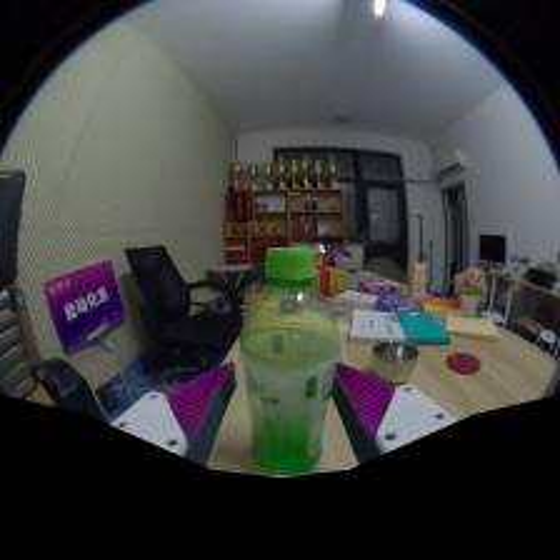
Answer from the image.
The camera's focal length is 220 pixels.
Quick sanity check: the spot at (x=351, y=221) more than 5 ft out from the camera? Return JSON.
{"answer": true}
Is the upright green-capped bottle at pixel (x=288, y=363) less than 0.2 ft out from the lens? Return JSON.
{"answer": false}
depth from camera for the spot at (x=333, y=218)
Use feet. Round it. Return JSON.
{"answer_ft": 10}
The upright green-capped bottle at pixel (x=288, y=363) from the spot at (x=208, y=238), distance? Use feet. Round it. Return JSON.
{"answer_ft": 8}
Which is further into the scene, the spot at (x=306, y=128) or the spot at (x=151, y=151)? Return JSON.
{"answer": "spot at (x=306, y=128)"}
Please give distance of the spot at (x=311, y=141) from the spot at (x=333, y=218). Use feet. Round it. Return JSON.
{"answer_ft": 4}
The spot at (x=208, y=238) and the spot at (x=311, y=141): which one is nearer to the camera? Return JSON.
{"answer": "spot at (x=208, y=238)"}
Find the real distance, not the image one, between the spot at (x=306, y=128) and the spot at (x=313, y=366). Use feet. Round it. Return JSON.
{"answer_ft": 12}
